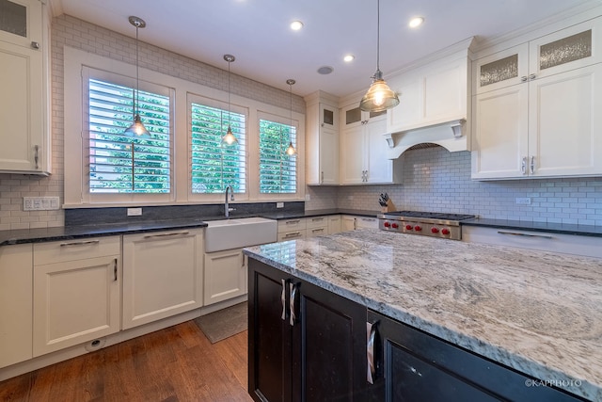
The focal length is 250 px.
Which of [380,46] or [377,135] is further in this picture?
[377,135]

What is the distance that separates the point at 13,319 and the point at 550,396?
2768 millimetres

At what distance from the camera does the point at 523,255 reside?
125 centimetres

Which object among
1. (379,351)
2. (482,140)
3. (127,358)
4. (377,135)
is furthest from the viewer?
(377,135)

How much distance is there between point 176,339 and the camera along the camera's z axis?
2.26 meters

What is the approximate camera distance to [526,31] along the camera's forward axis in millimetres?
2457

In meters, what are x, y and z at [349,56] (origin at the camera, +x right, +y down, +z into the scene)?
(0.57, -1.69, 2.98)

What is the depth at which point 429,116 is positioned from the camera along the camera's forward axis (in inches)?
119

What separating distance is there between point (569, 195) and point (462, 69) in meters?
1.66

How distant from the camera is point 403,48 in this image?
9.25 feet

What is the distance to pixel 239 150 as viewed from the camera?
344 centimetres

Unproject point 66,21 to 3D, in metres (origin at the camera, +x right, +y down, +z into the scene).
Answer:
(-2.14, -1.64, 2.31)

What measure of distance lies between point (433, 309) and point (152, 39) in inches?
133

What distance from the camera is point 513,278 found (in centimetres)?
94

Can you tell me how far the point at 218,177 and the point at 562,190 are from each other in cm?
375

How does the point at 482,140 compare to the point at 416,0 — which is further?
the point at 482,140

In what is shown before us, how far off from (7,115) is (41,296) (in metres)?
1.33

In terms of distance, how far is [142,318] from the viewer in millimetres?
2248

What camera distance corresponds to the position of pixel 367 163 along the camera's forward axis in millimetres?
3908

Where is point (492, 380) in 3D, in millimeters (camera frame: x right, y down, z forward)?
(424, 398, 562)

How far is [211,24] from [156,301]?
2.64 metres

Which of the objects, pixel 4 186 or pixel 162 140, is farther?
pixel 162 140

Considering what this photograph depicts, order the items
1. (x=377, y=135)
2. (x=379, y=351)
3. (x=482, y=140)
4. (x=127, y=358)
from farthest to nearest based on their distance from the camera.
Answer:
(x=377, y=135), (x=482, y=140), (x=127, y=358), (x=379, y=351)
